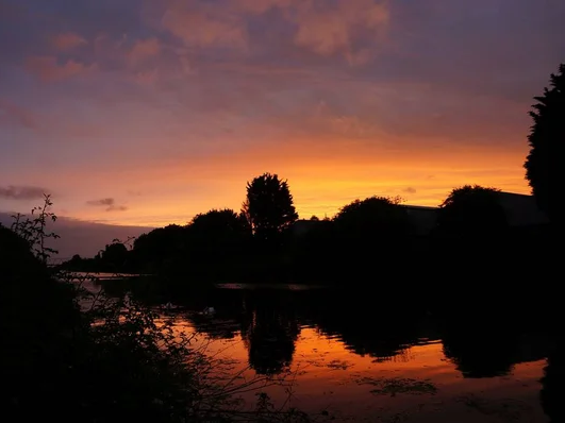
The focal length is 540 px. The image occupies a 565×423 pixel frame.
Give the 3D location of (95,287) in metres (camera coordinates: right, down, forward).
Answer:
(-3.71, 1.51, 10.65)

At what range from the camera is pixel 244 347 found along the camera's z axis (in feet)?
68.5

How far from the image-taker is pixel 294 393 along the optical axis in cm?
1383

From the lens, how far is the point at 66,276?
7.97 metres

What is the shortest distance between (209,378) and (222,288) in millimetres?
47199

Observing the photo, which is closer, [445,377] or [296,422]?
[296,422]

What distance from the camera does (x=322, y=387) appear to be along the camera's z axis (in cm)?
1445

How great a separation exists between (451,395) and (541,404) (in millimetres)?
1976

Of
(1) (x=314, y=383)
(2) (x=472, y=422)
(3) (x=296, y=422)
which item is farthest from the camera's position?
(1) (x=314, y=383)

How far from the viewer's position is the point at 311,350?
2015 centimetres

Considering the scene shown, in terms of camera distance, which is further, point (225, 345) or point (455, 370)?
point (225, 345)

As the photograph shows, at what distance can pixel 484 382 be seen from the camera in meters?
14.6

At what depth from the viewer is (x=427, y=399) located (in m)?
13.1

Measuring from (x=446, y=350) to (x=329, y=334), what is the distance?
238 inches

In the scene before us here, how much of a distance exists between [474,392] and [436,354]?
529cm

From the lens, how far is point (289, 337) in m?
23.4

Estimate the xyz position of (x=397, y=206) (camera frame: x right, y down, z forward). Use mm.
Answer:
(12310, -504, 58269)

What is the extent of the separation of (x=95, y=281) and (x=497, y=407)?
913 centimetres

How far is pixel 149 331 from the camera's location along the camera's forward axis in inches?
325

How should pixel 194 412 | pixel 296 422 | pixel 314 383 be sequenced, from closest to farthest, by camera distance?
pixel 194 412 < pixel 296 422 < pixel 314 383

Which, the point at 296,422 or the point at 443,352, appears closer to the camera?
the point at 296,422

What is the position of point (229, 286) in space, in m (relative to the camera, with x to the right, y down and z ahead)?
(-6.24, 8.79, 63.23)

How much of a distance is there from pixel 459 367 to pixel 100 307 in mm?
12099
